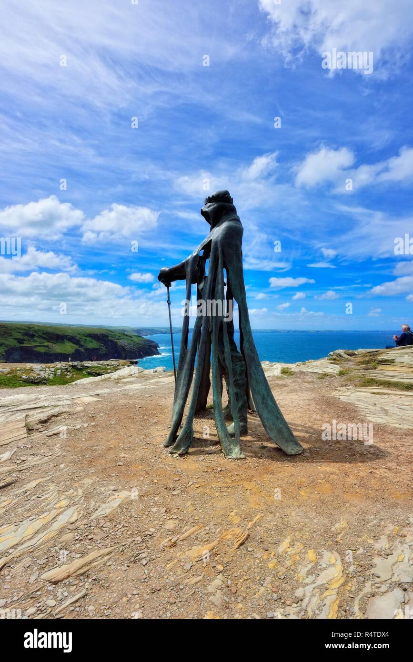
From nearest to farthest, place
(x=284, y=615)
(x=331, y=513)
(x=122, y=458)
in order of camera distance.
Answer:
1. (x=284, y=615)
2. (x=331, y=513)
3. (x=122, y=458)

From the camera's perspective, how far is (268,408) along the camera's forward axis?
6.68 meters

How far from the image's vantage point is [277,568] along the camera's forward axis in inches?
138

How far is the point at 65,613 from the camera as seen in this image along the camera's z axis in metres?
3.04

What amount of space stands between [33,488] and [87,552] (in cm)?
217

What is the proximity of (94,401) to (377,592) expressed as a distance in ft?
31.1

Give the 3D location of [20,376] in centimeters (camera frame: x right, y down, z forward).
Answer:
(-1101, 272, 1766)

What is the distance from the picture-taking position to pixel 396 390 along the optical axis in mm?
11875

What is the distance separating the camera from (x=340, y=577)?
3.33 m

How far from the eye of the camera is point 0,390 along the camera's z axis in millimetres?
13898

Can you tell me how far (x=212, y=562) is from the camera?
3.65 metres

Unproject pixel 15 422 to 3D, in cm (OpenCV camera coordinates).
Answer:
(-540, 259, 847)

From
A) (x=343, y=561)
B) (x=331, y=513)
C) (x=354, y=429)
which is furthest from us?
(x=354, y=429)

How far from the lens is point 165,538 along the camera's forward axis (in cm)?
407

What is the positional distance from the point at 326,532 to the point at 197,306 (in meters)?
5.19

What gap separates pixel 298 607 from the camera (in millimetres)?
3035

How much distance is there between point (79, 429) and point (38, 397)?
4594 millimetres

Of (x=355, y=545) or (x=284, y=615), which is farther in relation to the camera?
(x=355, y=545)

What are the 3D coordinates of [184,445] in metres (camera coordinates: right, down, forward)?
(-0.48, 2.51, 6.55)

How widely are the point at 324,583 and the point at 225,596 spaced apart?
109 cm

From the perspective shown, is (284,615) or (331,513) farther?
(331,513)

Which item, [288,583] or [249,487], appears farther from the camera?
[249,487]
